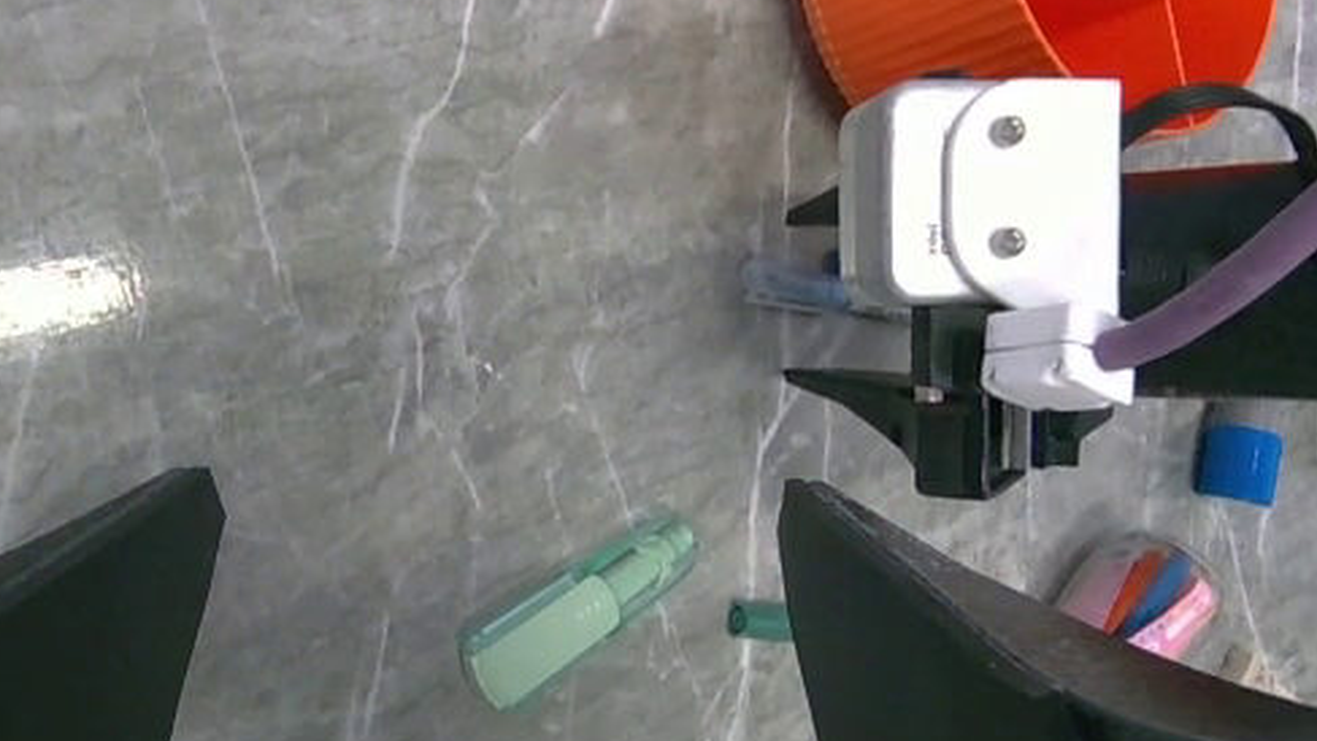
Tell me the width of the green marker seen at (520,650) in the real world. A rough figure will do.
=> 2 cm
